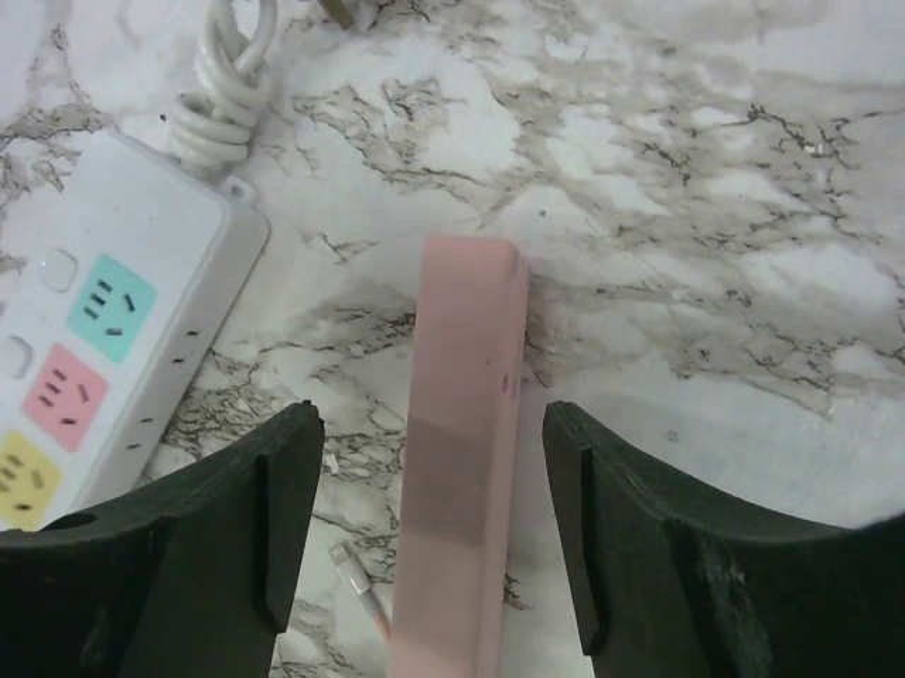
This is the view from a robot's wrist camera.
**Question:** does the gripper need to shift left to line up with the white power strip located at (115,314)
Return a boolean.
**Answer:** True

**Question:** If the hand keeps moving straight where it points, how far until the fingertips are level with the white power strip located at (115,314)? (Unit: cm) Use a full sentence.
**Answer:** Only counting the approach direction, the white power strip located at (115,314) is forward of the fingertip plane by 7.1 centimetres.

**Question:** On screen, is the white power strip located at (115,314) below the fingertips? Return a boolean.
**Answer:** False.

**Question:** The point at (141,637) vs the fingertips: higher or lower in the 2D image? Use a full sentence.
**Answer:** In the 2D image, the point at (141,637) appears lower than the fingertips.

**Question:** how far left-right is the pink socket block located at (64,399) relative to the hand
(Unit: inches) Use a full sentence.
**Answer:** Measured sideways from the fingers, the position of the pink socket block located at (64,399) is 6.2 inches left.

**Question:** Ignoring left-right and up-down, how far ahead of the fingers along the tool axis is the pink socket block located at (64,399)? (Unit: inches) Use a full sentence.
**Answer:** The gripper's remaining advance to be level with the pink socket block located at (64,399) is 1.9 inches.

